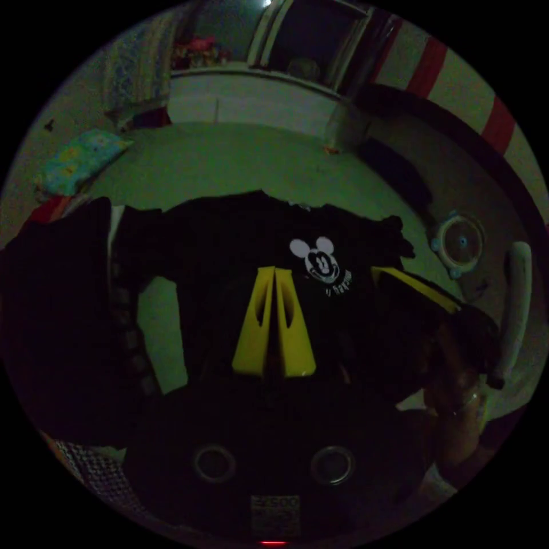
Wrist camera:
**How far is it from pixel (409, 206) over to pixel (268, 262)? Use cm. Number only.**
125.8

**Judge whether pixel (409, 206) lies more than 70cm away from the camera. (Y/N)**
Y.

**Give me the range from the camera to pixel (315, 178). Use cm. Number only.**
65.7

